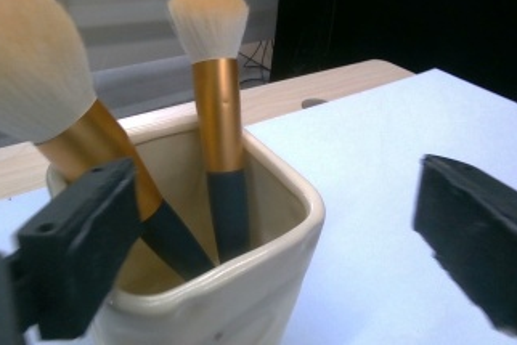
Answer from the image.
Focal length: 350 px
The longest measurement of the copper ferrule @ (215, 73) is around 4.5 centimeters.
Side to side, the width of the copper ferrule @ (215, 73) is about 1.6 centimeters.
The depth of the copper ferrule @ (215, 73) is 13.8 centimeters.
